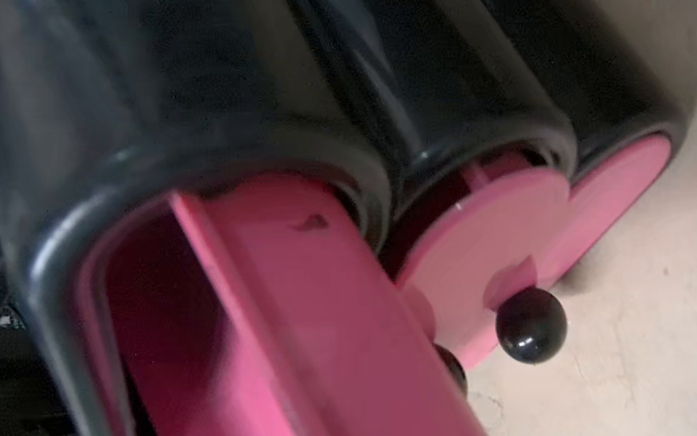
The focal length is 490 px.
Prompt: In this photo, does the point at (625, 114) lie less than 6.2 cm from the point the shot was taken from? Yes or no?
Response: no

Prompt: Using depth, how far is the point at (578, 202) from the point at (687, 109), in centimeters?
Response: Just about 6.2 cm.

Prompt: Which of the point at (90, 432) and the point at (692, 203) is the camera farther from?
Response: The point at (692, 203), it's more distant.

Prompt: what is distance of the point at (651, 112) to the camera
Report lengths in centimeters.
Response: 13.5 cm, roughly.

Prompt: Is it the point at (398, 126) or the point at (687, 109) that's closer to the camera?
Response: The nearer one is the point at (398, 126).

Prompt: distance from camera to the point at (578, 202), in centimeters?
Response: Approximately 14.2 cm.

